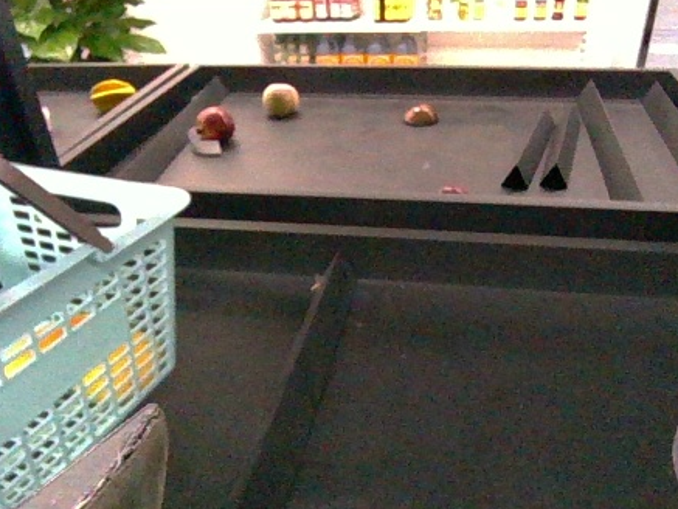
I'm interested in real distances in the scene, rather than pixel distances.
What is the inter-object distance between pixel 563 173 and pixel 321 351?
0.640 m

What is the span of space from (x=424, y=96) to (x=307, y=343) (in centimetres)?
104.4

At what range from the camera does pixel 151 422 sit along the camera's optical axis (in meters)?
0.094

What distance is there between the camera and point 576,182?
1098 millimetres

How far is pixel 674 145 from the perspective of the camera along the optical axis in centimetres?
116.3

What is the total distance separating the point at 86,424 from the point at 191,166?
0.790m

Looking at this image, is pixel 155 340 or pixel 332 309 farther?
pixel 332 309

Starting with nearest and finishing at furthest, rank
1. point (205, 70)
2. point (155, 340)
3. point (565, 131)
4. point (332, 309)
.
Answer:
point (155, 340), point (332, 309), point (565, 131), point (205, 70)

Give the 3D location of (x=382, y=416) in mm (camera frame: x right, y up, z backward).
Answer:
(46, -172, -645)

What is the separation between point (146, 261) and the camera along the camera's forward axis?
54.2 cm

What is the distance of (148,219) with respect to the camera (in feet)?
1.705

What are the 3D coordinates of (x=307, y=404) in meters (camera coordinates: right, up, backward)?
(-0.032, -0.155, -0.632)

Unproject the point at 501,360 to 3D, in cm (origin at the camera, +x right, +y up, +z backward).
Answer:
(19.1, -12.5, -70.9)

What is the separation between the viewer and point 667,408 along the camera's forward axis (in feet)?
2.030

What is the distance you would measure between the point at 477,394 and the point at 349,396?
5.50 inches

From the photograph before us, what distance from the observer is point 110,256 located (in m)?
0.486

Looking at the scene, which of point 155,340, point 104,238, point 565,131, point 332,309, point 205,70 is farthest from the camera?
point 205,70

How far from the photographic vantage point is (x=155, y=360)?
2.031ft

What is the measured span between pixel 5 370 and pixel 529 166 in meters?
0.944

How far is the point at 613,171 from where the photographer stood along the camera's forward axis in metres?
1.085

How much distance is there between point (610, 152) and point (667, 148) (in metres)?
0.150

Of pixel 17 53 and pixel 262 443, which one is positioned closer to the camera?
pixel 262 443

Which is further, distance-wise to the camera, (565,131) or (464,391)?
(565,131)
